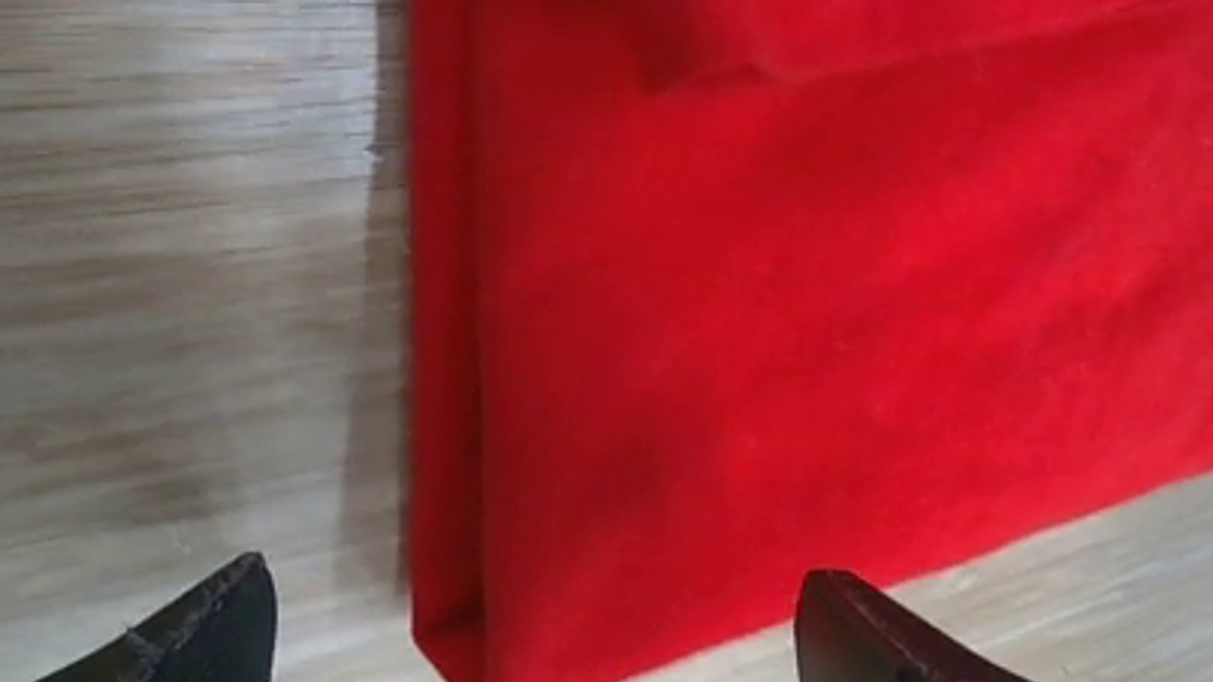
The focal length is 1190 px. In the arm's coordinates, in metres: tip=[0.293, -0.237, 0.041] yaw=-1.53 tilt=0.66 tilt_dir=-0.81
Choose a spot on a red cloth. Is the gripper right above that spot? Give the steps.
Red cloth: pixel (933, 104)
Where the gripper would land: (513, 557)
Offset right in the image: about 0.072 m
Offset up in the image: about 0.051 m
Image right, in the arm's axes = (cos(yaw), sin(yaw)) = (cos(-1.53), sin(-1.53)) = (0.041, -0.999)
Image up, in the arm's axes = (-sin(yaw), cos(yaw)) = (0.999, 0.041)
Move = offset right * image right + offset up * image up = 0.072 * (0.041, -0.999) + 0.051 * (0.999, 0.041) = (0.054, -0.070) m
Target = tip + move = (0.293, -0.237) + (0.054, -0.070) = (0.347, -0.307) m
Distance to move = sqrt(0.054^2 + (-0.070)^2) = 0.088 m
Lined up (within 0.02 m)? 0.088 >= 0.02, so no
